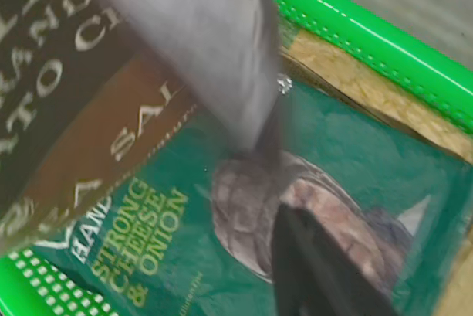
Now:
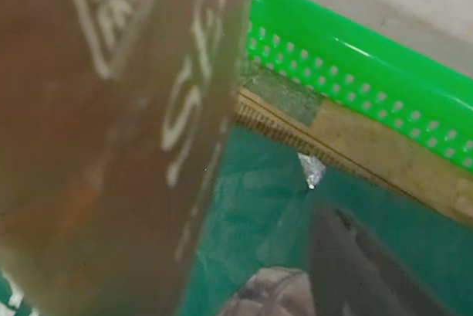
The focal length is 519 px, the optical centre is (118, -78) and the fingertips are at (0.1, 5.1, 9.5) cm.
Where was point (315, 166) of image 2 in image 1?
[287, 79]
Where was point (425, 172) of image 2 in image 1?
[366, 85]
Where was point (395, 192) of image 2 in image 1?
[343, 100]
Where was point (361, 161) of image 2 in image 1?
[323, 74]
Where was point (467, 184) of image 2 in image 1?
[394, 95]
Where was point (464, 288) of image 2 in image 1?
[375, 163]
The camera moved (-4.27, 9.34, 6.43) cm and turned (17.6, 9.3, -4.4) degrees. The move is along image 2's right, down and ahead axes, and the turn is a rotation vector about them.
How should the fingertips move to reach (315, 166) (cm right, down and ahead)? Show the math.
In image 1: (287, 79)
Lens distortion: small
With the camera's turn undone = (287, 79) rotated by (-17.6, -9.3, 4.4) degrees = (196, 278)
Shift in x = 196 - 315 = -119 px
Pixels from centre = 196 - 118 = 78 px
Depth = (focal length · move right - pixels from centre · move ahead) / shift = (519 · (-4.27) - 78 · 6.43) / (-119) = (-2216.13 - 501.54) / (-119) = -2717.67 / (-119) = 22.8 cm
Right of the camera ≈ 8.7 cm
Down from the camera ≈ 10.0 cm
From the fingertips = (right, down, depth) - fingertips = (8.7, 10.0, 22.8) - (0.1, 5.1, 9.5) = (8.6, 4.9, 13.3) cm
Would the fingertips close on that exact spot? no
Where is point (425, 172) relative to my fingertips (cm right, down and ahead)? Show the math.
In image 1: (366, 85)
Lens distortion: small
With the camera's turn undone = (366, 85) rotated by (-17.6, -9.3, 4.4) degrees = (279, 286)
Shift in x = 279 - 425 = -146 px
Pixels from centre = 279 - 118 = 161 px
Depth = (focal length · move right - pixels from centre · move ahead) / shift = (519 · (-4.27) - 161 · 6.43) / (-146) = (-2216.13 - 1035.23) / (-146) = -3251.36 / (-146) = 22.3 cm
Right of the camera ≈ 13.2 cm
Down from the camera ≈ 10.0 cm
From the fingertips = (right, down, depth) - fingertips = (13.2, 10.0, 22.3) - (0.1, 5.1, 9.5) = (13.1, 4.9, 12.8) cm
Would the fingertips close on that exact spot? no
